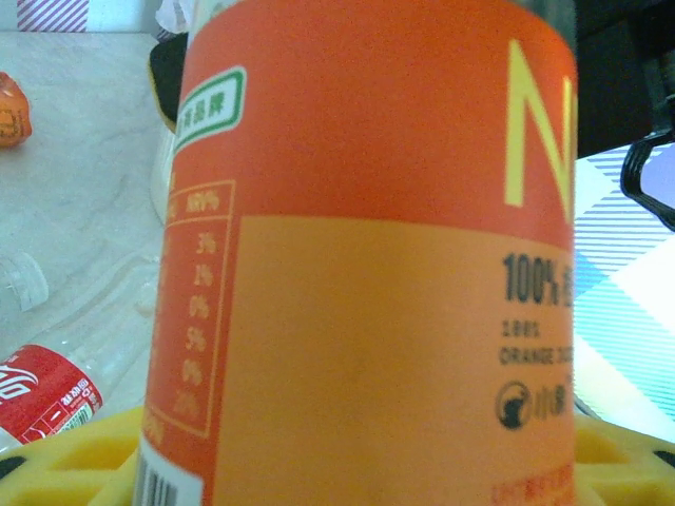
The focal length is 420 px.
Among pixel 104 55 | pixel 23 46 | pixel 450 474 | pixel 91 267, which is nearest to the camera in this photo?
pixel 450 474

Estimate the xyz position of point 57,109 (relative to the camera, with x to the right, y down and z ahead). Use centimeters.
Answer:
(-30.1, -16.0, 45.0)

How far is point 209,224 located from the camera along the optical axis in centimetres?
4.8

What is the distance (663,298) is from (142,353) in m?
0.597

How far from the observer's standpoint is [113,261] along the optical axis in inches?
14.59

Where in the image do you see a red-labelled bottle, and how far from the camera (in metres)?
(42, 395), 0.228 metres

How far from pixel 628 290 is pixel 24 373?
2.087 feet

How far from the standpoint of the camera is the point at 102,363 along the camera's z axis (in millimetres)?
312

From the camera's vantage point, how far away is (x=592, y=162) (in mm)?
496

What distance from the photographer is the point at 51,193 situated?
0.381m

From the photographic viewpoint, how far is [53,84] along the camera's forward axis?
469 millimetres

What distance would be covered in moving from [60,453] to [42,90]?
531 mm

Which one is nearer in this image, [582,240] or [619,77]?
[619,77]

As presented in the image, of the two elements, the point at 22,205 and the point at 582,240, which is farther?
the point at 582,240

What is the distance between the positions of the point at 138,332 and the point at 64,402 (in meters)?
0.109

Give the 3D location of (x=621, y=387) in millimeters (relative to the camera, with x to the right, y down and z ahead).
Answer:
(420, 192, 592)

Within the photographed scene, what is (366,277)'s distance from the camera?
0.042 metres

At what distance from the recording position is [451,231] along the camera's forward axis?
1.69 inches
